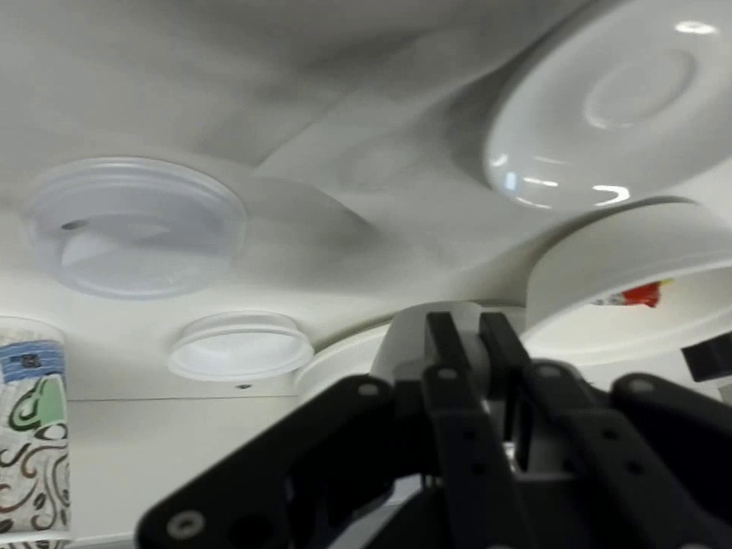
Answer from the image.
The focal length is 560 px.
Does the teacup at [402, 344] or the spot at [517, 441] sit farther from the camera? teacup at [402, 344]
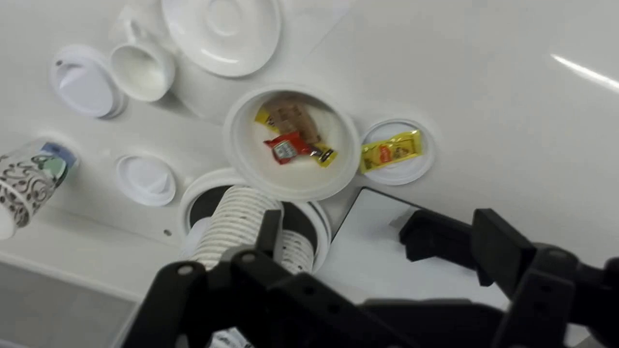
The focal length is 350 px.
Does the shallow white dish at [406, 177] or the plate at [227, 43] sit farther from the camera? shallow white dish
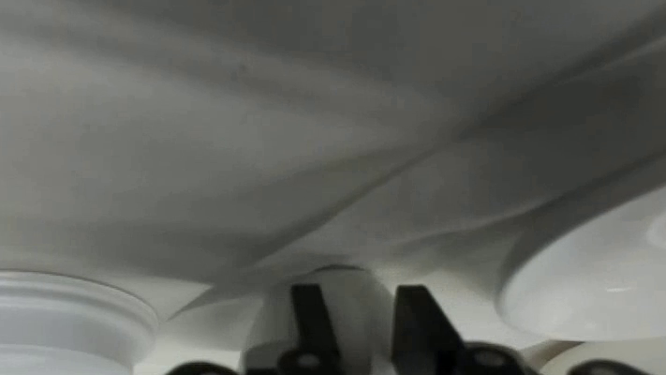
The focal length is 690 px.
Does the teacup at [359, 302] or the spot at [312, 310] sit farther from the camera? teacup at [359, 302]
